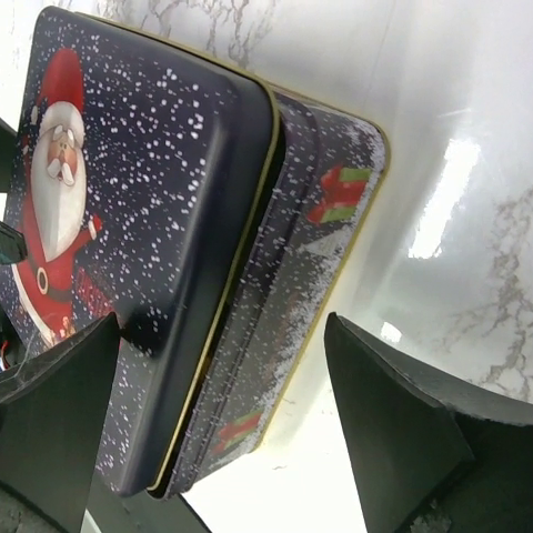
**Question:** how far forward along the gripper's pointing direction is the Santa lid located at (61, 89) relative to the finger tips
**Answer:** Estimated 9.1cm.

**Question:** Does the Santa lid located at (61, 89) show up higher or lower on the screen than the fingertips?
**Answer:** The Santa lid located at (61, 89) is higher in the photo.

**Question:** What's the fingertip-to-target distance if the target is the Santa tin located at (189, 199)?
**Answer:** Estimated at 5.0cm.

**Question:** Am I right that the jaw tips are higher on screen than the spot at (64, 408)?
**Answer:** Yes.

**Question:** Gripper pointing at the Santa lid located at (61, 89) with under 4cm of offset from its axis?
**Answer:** no

